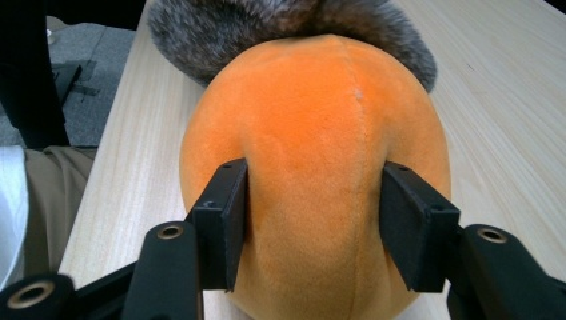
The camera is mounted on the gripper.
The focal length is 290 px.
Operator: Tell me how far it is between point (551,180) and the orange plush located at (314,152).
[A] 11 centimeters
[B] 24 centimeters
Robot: [B]
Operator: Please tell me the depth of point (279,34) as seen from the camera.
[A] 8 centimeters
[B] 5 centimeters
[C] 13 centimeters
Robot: [C]
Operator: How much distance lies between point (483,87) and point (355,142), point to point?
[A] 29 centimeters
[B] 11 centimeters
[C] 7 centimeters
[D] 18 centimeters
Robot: [A]
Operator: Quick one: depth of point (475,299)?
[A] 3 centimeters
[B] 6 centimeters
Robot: [B]
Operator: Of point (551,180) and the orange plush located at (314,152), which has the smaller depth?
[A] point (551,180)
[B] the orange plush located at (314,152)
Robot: [B]
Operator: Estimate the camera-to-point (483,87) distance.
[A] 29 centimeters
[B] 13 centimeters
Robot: [A]
